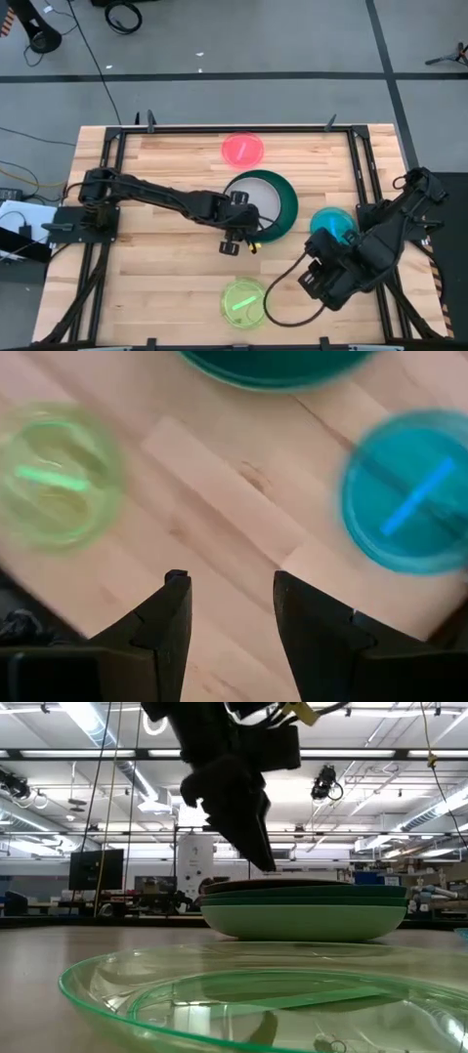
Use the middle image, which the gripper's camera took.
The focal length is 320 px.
**distance from fingertips to the yellow-green plate at 49,474?
[A] 0.956 m
[B] 0.540 m
[C] 0.305 m**
C

**Quick sanity check: is the cyan plate at 425,492 closer than 0.56 m to the end effector tips?
[A] Yes
[B] No**
A

